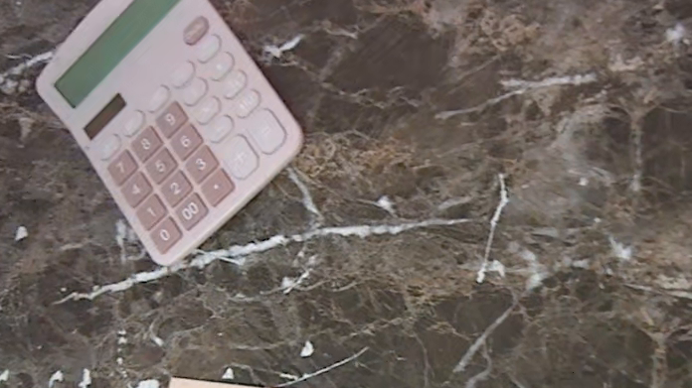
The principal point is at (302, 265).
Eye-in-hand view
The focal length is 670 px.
[request] Tell me the x, y and z of the calculator as seen from the camera, in cm, with x right, y down, z forward.
[reply] (-9.4, -11.3, 41.6)
